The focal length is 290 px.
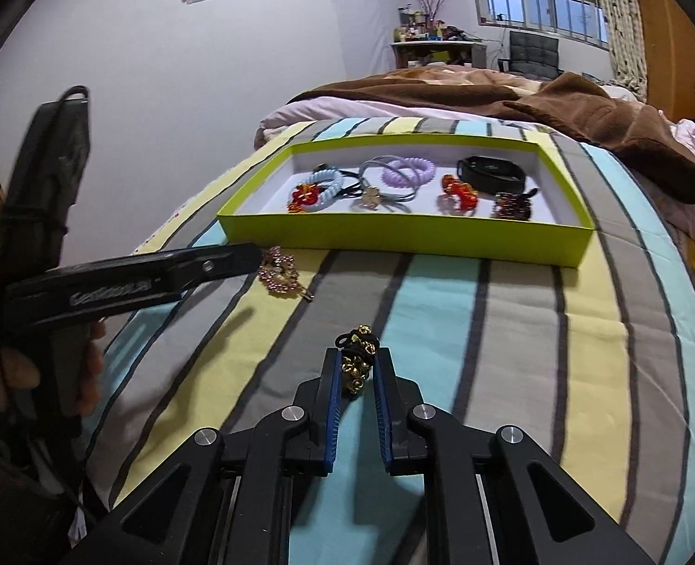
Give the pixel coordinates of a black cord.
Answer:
(357, 362)

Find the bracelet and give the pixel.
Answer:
(280,274)

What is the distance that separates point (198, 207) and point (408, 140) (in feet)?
0.842

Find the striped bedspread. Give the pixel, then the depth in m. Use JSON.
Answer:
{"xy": [519, 337], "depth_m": 0.128}

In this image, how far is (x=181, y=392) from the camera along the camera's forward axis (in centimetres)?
14.0

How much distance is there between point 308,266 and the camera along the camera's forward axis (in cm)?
19.6

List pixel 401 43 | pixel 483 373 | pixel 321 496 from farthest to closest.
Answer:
pixel 401 43
pixel 483 373
pixel 321 496

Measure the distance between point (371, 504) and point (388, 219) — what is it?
0.149 metres

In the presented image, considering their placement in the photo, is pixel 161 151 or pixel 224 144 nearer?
pixel 161 151

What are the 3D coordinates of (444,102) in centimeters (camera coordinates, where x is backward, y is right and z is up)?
(-62.6, 25.7, 48.4)

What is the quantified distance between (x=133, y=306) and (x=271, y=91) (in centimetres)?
158.3

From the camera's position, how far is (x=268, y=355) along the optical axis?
151mm

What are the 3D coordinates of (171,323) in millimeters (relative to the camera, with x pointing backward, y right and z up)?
(-183, -132, -30)

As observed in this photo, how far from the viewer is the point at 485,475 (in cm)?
5.9

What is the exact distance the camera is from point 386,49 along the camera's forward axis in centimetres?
175.4

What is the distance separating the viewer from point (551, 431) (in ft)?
0.295

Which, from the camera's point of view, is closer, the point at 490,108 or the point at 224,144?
the point at 490,108

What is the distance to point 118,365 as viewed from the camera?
162 millimetres

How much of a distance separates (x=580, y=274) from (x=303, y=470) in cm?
19.3

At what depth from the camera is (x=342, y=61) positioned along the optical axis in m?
1.510
